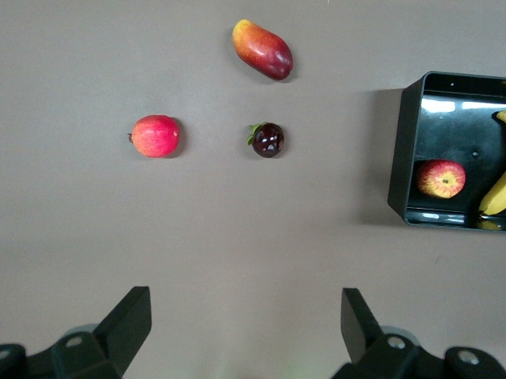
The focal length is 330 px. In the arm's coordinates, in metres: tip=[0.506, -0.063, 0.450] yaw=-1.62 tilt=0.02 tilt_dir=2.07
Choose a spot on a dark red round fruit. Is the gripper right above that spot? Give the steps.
Dark red round fruit: at (266, 138)
Spot straight below the gripper: (265, 190)
Offset right in the picture ≈ 0.004 m
Offset up in the picture ≈ 0.096 m
Picture right, in the arm's axes = (cos(yaw), sin(yaw)) = (cos(-1.62), sin(-1.62)) = (-0.049, -0.999)
Picture up, in the arm's axes = (-sin(yaw), cos(yaw)) = (0.999, -0.049)
Move = offset right · picture right + offset up · picture up = 0.004 · (-0.049, -0.999) + 0.096 · (0.999, -0.049) = (0.096, -0.009) m
New position = tip + move = (0.506, -0.063) + (0.096, -0.009) = (0.602, -0.072) m
Length of the move = √(0.096² + (-0.009)²) = 0.096 m
Lined up (within 0.02 m)? 0.096 ≥ 0.02, so no
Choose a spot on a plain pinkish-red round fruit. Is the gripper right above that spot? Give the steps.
Plain pinkish-red round fruit: at (155, 136)
Spot straight below the gripper: (265, 190)
Offset right in the picture ≈ -0.182 m
Offset up in the picture ≈ 0.104 m
Picture right, in the arm's axes = (cos(yaw), sin(yaw)) = (cos(-1.62), sin(-1.62)) = (-0.049, -0.999)
Picture up, in the arm's axes = (-sin(yaw), cos(yaw)) = (0.999, -0.049)
Move = offset right · picture right + offset up · picture up = -0.182 · (-0.049, -0.999) + 0.104 · (0.999, -0.049) = (0.113, 0.177) m
New position = tip + move = (0.506, -0.063) + (0.113, 0.177) = (0.619, 0.114) m
Length of the move = √(0.113² + 0.177²) = 0.210 m
Lined up (within 0.02 m)? 0.210 ≥ 0.02, so no
